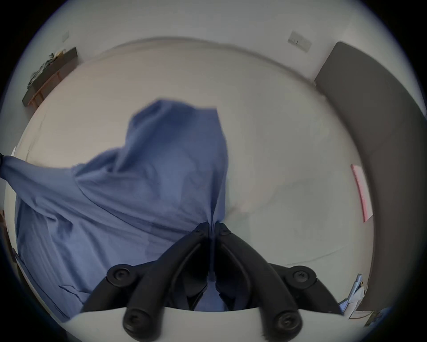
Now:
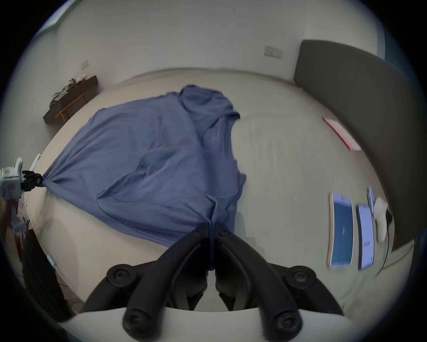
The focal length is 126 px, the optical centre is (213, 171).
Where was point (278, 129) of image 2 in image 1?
[311, 221]
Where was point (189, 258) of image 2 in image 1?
on the gripper
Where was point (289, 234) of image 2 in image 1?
out of view
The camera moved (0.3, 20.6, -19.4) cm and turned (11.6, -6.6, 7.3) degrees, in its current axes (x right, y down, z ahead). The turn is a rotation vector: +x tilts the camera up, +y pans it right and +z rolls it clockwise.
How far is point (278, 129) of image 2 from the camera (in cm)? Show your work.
In image 1: (311, 221)
Lens distortion: too large to triangulate
Estimated depth ≈ 31.2 cm
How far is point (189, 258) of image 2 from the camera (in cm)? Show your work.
In image 1: it moves with the camera, so can't triangulate
Estimated depth ≈ 6.3 cm
